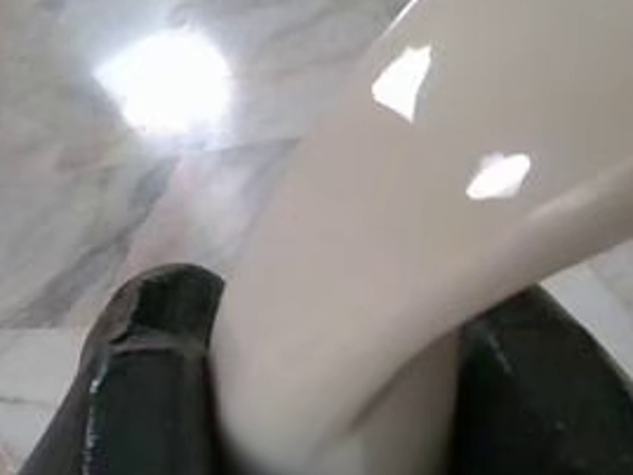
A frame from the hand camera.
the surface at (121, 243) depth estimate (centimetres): 130
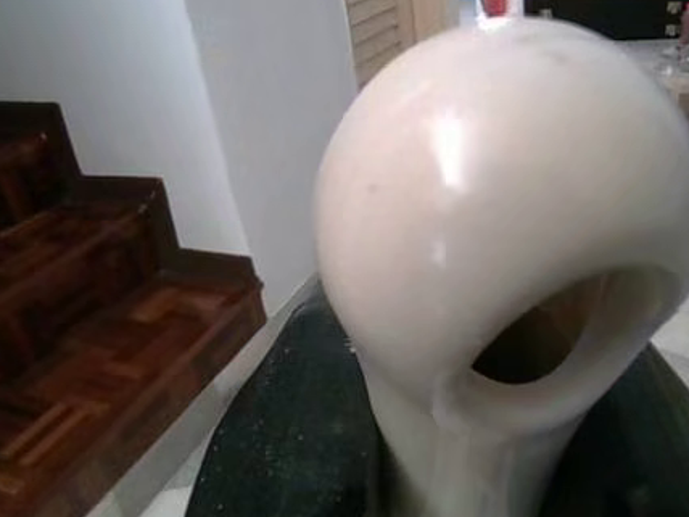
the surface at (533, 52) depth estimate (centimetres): 6
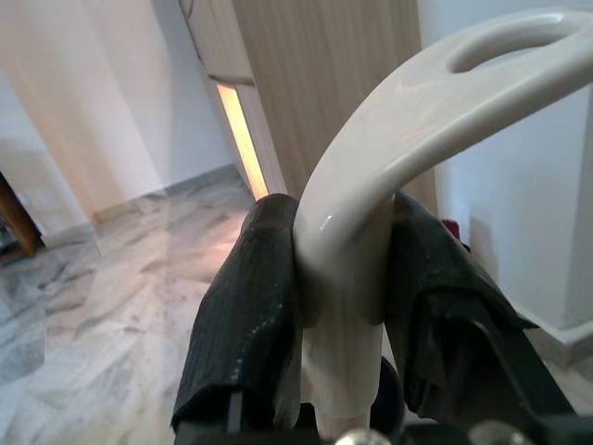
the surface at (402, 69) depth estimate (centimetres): 7
